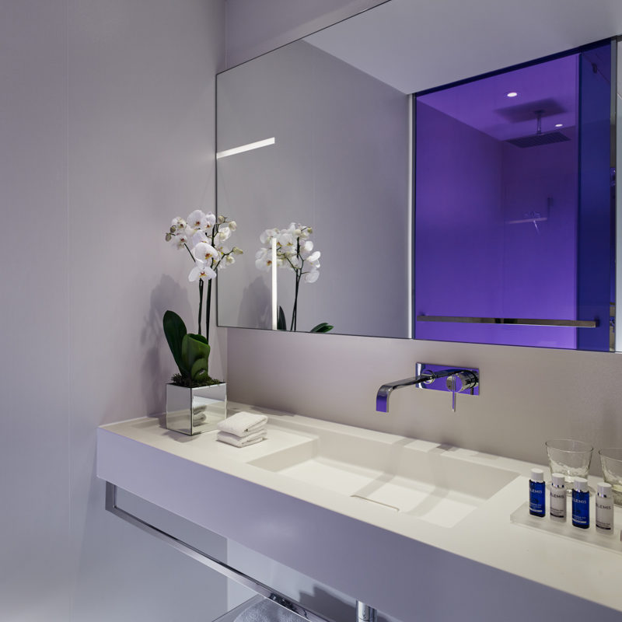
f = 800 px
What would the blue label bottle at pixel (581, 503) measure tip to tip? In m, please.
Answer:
Approx. 0.09m.
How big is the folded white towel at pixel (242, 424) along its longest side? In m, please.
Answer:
Approx. 0.12m.
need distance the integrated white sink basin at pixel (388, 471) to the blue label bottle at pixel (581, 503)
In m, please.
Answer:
Approx. 0.53m.
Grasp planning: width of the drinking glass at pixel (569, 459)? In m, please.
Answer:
Approx. 0.09m.
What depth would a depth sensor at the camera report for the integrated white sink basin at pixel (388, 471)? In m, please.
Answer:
Approx. 1.82m.
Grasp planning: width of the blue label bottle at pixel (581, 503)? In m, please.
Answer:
Approx. 0.03m.
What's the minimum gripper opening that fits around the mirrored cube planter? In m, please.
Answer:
Approx. 0.11m.
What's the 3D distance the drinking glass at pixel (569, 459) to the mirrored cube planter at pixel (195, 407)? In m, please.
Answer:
Approx. 0.87m.
